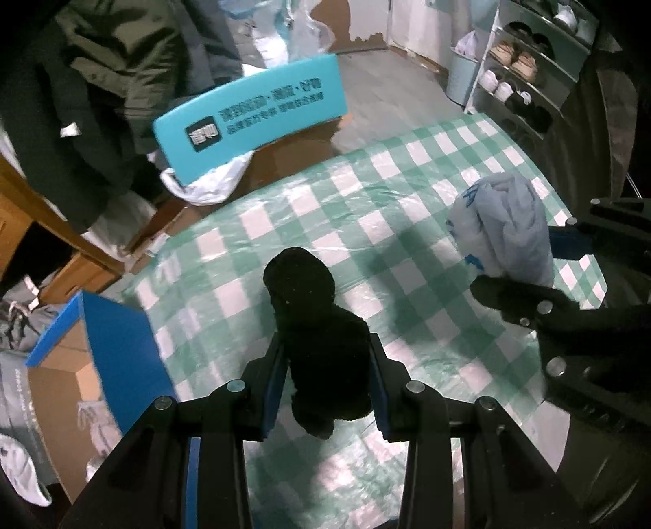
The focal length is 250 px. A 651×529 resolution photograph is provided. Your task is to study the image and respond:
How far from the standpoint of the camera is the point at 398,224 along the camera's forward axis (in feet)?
0.930

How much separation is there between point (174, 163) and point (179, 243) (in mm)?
180

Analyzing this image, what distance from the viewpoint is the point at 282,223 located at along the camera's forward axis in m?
0.278

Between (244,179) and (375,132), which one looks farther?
(375,132)

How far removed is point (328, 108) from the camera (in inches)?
15.59

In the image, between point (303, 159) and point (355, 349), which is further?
point (303, 159)

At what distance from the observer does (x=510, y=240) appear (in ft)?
0.260

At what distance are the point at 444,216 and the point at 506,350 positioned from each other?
0.182 m

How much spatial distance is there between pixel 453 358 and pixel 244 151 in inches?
17.18

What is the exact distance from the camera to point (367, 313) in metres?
0.252

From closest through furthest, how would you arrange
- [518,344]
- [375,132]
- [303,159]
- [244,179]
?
1. [518,344]
2. [244,179]
3. [303,159]
4. [375,132]

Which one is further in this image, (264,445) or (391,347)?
(391,347)

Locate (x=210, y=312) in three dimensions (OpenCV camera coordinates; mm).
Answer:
(-118, 40, 239)

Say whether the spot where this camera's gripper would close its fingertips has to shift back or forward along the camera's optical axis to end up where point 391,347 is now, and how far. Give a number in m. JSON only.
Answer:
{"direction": "forward", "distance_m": 0.109}

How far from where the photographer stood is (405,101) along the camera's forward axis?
0.905 metres

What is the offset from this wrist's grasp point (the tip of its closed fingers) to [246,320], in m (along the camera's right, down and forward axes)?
(-0.079, 0.012, 0.112)

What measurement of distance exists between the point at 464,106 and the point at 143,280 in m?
1.402

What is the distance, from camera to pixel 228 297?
0.814ft

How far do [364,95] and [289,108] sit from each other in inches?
31.93

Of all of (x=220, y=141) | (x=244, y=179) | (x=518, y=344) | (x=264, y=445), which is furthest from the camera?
(x=244, y=179)

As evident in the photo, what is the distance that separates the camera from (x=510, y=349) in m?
0.218

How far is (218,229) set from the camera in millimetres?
270

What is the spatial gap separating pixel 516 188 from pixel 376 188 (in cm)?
22.5

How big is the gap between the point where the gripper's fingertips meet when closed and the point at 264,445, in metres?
0.153

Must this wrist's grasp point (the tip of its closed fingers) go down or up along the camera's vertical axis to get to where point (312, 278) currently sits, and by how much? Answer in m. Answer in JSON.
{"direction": "up", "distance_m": 0.033}

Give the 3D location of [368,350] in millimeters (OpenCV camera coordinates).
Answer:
(19, 33, 105)

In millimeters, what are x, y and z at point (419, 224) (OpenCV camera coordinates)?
(116, -60, 284)
